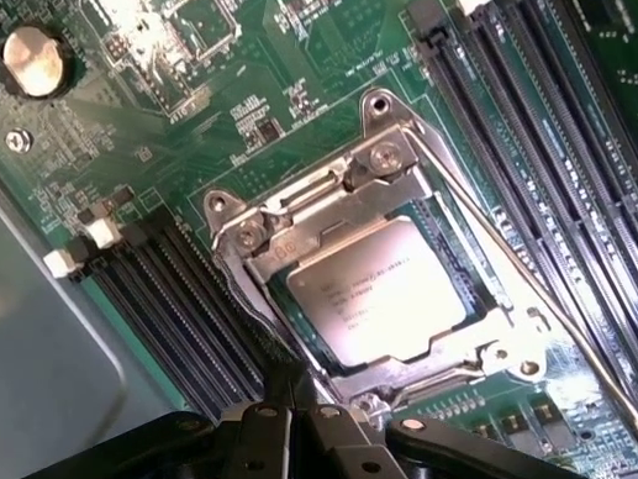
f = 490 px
> If the coin battery near (33, 58) tows the motherboard socket behind it, which way is the pair heading in the image, right or left?
Left.
> A tool is carried from the cpu straight over to the coin battery near (33, 58). Does it head right or left in the picture?
Left.
